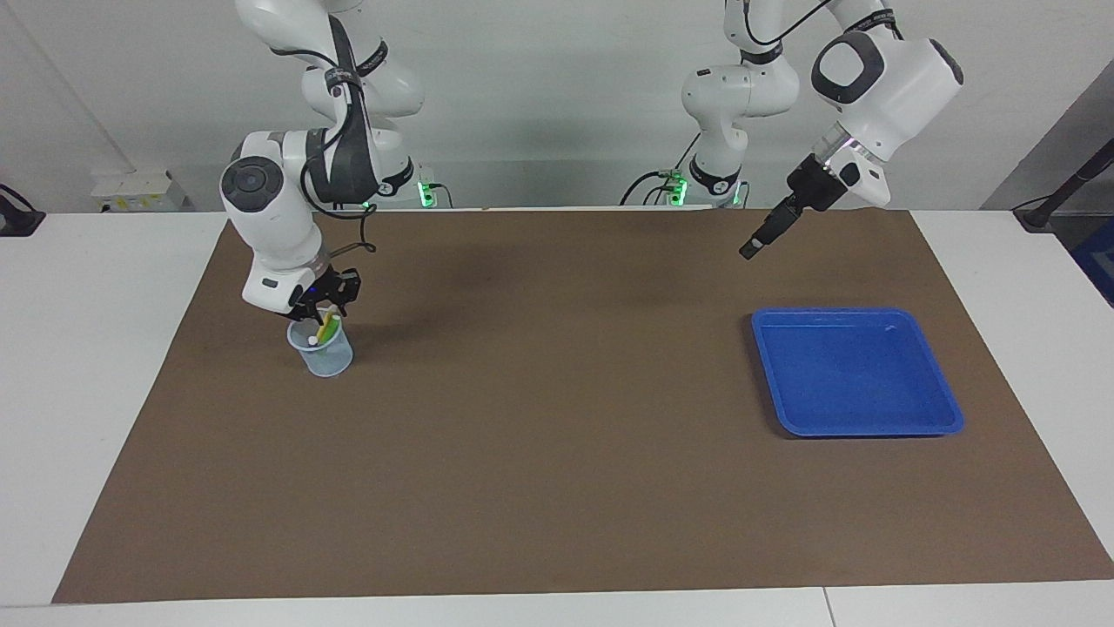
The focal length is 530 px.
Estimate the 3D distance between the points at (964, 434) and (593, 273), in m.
0.730
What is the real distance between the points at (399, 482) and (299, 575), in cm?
18.6
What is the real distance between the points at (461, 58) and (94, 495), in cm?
135.7
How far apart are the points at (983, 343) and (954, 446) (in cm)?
26.7
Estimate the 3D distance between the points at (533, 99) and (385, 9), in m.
0.485
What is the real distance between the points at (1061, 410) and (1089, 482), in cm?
13.2
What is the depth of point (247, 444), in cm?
90.9
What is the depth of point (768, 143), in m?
1.867
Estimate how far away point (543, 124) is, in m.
1.776
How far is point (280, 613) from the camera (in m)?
0.763
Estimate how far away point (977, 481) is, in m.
0.896
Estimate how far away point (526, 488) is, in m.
0.876
